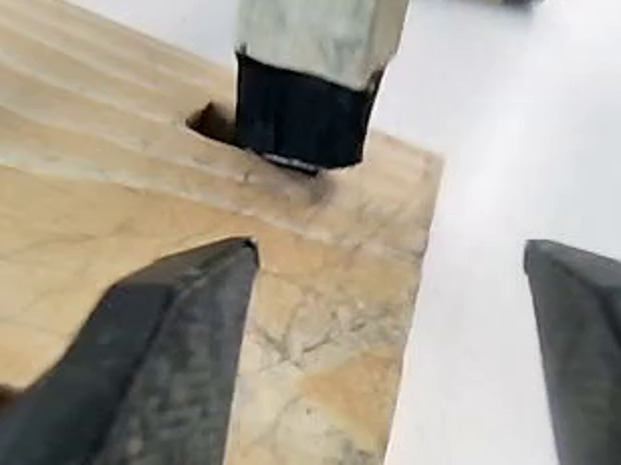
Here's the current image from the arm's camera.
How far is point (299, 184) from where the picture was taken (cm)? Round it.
16 cm
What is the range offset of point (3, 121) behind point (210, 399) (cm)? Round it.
6 cm
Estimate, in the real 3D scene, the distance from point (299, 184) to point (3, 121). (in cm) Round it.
7 cm
